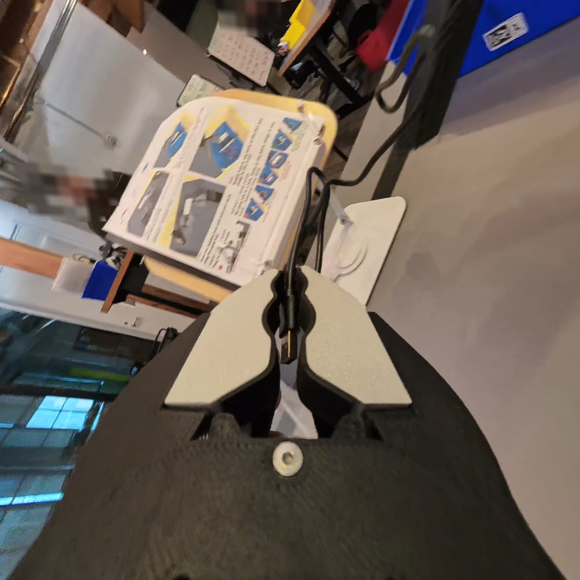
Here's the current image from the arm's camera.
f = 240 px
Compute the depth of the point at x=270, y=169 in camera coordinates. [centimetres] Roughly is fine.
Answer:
37 centimetres.
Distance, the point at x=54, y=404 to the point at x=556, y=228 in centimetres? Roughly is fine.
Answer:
576 centimetres.
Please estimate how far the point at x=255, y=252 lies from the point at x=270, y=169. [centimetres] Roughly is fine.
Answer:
13 centimetres.
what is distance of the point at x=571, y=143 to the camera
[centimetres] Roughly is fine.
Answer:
26 centimetres.
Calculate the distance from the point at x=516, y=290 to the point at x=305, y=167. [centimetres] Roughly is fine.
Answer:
29 centimetres.
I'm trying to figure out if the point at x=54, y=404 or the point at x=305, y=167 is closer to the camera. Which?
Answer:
The point at x=305, y=167.
